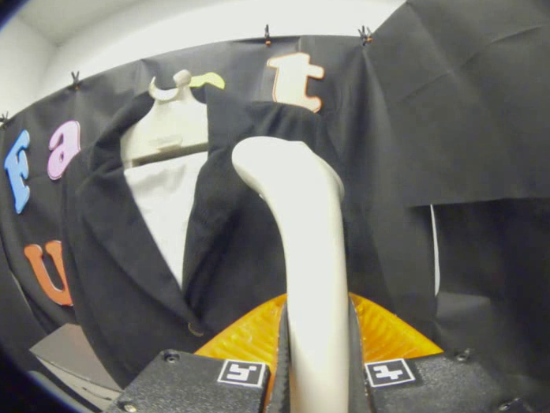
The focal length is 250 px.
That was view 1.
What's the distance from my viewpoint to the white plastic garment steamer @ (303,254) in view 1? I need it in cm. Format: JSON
{"answer_cm": 12.2}
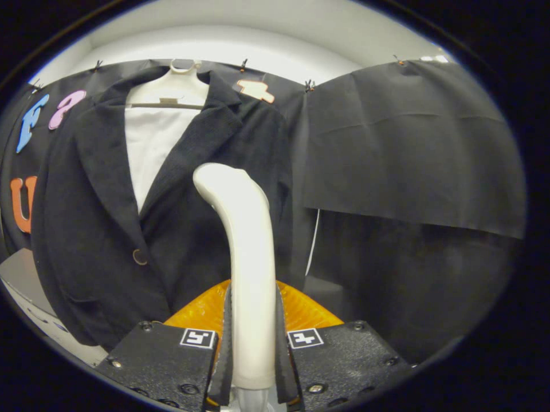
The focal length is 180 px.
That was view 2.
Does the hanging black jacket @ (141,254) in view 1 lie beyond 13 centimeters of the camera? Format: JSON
{"answer": true}
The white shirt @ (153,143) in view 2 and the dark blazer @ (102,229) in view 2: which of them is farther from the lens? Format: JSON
{"answer": "white shirt"}
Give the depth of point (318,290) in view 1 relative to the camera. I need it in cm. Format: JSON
{"answer_cm": 11.1}
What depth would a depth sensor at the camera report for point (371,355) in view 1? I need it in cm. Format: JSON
{"answer_cm": 7.8}
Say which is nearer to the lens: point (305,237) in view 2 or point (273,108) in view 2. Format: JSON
{"answer": "point (273,108) in view 2"}
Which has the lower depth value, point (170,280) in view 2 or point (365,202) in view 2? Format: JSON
{"answer": "point (170,280) in view 2"}
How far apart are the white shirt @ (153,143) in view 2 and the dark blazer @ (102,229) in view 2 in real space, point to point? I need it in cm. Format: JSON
{"answer_cm": 13.8}
